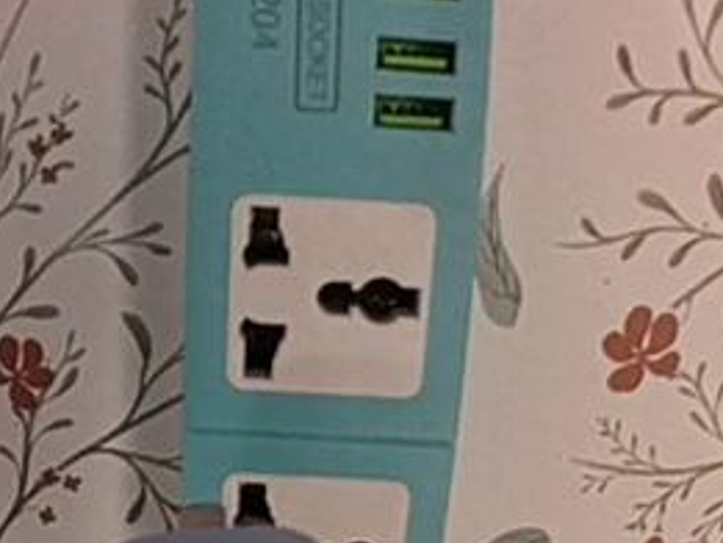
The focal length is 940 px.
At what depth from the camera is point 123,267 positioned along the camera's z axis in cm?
18.6

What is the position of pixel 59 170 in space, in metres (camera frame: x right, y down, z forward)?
(-0.060, -0.021, 0.181)

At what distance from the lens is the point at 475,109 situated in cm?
15.4

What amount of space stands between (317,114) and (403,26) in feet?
0.066

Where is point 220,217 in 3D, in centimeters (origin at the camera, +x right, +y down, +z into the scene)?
(-2.3, -0.9, 15.5)

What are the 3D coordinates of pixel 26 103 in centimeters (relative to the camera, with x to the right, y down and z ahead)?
(-6.6, -3.4, 17.8)

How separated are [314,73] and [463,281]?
0.043 metres

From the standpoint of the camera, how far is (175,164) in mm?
183

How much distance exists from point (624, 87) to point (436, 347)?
6.8 centimetres

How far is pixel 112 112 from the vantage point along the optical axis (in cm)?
18.0

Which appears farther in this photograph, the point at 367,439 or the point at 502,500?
the point at 502,500

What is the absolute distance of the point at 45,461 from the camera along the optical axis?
0.194 metres

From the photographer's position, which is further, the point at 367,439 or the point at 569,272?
the point at 569,272

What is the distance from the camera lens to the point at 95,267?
0.609 ft

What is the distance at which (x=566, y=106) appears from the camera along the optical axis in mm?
184

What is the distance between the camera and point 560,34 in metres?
0.182

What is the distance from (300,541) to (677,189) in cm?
12.2

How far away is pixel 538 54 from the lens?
0.182 metres

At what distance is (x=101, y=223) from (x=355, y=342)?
0.060 meters

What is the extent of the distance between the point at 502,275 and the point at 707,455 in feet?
0.212
